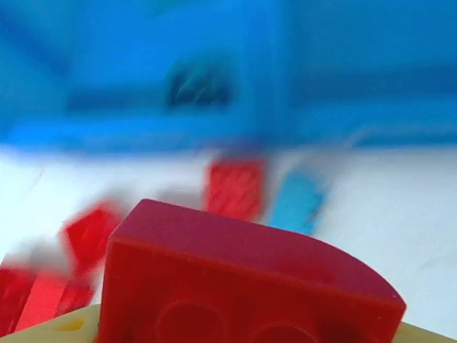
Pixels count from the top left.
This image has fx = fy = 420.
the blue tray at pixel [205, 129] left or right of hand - Left
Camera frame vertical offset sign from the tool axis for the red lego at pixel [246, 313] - Up
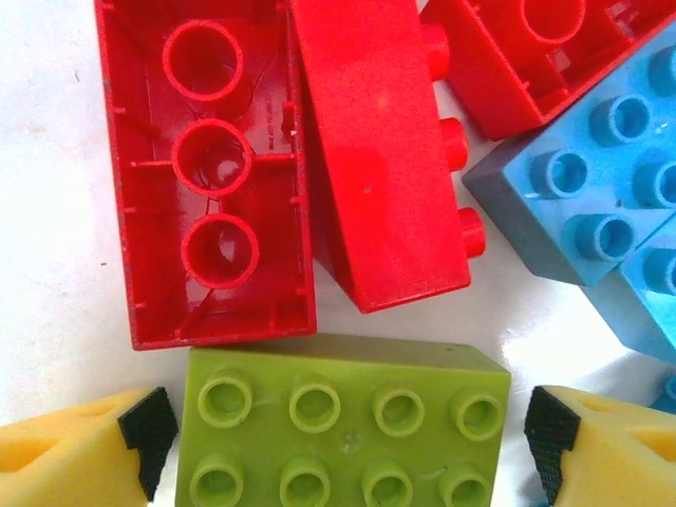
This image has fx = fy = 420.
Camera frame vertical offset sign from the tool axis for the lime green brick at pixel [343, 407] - Up
